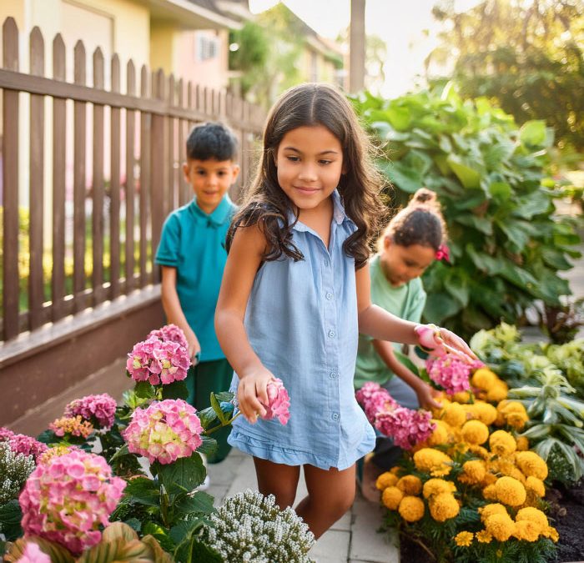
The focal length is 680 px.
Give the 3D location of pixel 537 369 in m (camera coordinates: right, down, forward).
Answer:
(1.21, 0.43, 3.38)

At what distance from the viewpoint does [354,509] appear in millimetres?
2979

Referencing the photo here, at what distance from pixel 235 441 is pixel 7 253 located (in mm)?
1933

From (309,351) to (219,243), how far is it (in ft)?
4.77

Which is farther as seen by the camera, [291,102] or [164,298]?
[164,298]

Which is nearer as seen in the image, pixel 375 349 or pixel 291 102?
pixel 291 102

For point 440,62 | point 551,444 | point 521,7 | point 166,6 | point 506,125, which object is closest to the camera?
point 551,444

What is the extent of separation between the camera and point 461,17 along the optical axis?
66.0 ft

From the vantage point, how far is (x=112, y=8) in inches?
421

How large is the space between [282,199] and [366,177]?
0.31 m

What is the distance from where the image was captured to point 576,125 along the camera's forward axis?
14.0 metres

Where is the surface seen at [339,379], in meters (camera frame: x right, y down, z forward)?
(0.14, 0.29, 2.02)

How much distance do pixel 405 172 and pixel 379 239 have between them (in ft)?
4.15

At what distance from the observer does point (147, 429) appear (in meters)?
1.49

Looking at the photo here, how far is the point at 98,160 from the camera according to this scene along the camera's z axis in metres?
4.29

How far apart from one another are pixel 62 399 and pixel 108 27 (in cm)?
848

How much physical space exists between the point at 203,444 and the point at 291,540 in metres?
0.32

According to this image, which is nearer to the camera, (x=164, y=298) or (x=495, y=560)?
(x=495, y=560)

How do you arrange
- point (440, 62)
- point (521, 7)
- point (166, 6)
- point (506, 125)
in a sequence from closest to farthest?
point (506, 125) < point (166, 6) < point (521, 7) < point (440, 62)

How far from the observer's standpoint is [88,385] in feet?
13.0

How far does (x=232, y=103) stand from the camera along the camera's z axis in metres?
6.71

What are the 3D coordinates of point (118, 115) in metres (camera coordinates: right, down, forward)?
(-1.15, -1.10, 4.52)

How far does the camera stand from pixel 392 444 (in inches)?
124
